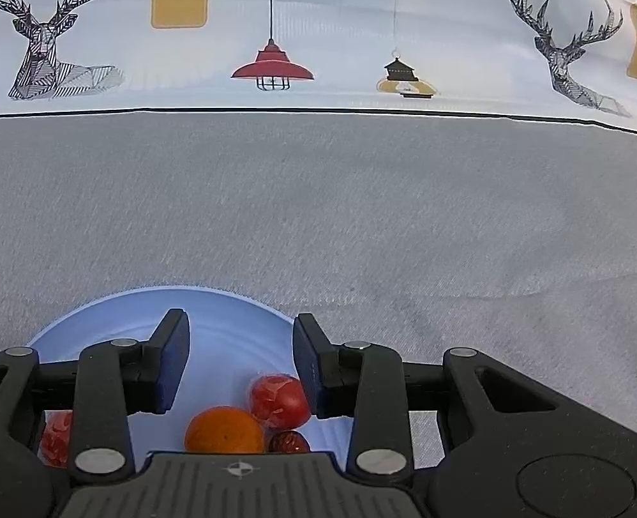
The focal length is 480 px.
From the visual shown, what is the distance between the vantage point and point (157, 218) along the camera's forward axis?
32.7 cm

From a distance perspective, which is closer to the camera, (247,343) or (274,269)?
(247,343)

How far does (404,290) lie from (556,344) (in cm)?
11.7

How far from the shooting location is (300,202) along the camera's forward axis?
352mm

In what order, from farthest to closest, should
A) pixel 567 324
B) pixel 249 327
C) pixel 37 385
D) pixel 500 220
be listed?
pixel 500 220
pixel 567 324
pixel 249 327
pixel 37 385

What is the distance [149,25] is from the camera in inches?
17.43

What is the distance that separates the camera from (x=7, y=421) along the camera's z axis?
5.8cm

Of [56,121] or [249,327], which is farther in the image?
[56,121]

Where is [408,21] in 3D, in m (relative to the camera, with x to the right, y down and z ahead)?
(0.110, -0.261, 0.483)

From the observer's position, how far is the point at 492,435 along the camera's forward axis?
66mm

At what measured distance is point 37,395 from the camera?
78 mm

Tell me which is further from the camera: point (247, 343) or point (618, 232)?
point (618, 232)

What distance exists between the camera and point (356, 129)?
0.42m

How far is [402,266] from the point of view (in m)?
0.33

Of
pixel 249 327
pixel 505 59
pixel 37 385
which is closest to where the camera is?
pixel 37 385

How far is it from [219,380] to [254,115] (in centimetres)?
25.1

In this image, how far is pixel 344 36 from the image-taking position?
1.569 ft

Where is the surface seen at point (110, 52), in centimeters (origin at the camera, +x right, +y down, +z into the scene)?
(-21.7, -21.9, 43.8)

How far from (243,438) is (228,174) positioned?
0.22 meters

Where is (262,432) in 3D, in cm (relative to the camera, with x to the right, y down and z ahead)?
(-2.6, 8.9, 23.2)

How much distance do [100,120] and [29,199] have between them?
0.361ft

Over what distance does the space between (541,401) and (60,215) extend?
33.6cm

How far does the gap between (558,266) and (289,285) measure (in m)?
0.21
